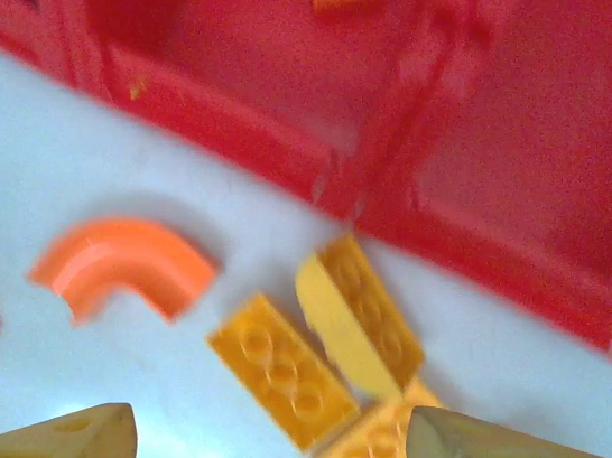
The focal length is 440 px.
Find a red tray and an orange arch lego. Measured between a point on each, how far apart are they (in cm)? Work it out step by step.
Red tray: pixel (357, 111), depth ≈ 19.0 cm
Orange arch lego: pixel (108, 254), depth ≈ 19.7 cm
Gap in the image plane ≈ 12.6 cm
Depth gap = 19.7 − 19.0 = 0.7 cm
Straight-line distance = √(gap in the image plane² + depth gap²) = √(12.6² + 0.7²) = 12.6 cm
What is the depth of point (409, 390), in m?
0.188
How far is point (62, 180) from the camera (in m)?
0.211
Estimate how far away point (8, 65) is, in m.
0.211
